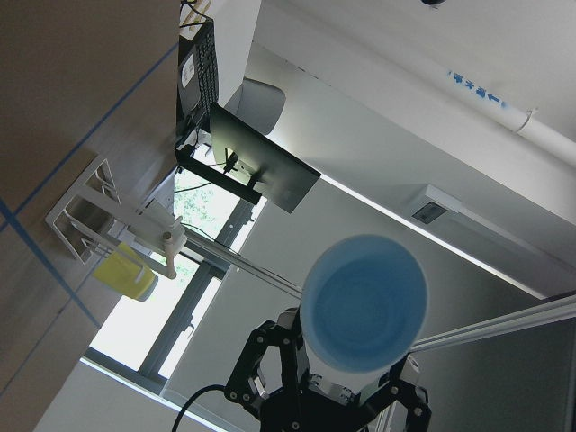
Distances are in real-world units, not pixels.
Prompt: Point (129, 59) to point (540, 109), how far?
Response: 2.757 meters

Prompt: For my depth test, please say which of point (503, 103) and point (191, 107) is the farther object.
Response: point (503, 103)

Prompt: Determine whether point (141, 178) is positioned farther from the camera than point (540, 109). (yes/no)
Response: no

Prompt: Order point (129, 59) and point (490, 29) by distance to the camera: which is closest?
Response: point (129, 59)

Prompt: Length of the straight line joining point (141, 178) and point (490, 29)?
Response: 2.295 meters

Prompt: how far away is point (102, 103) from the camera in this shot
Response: 0.605 meters

